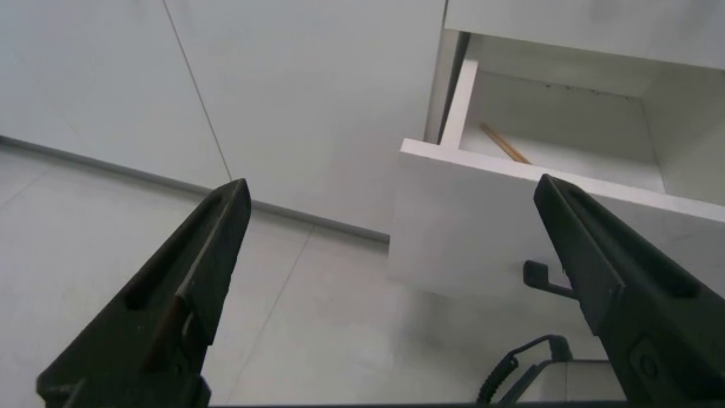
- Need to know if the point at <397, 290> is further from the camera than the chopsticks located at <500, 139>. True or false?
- true
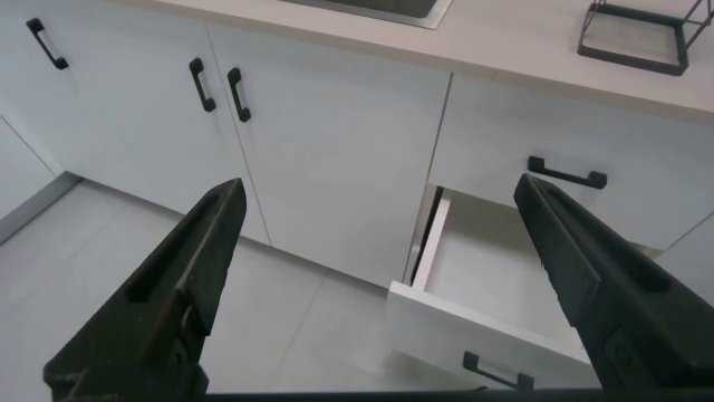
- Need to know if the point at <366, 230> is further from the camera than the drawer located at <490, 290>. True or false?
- true
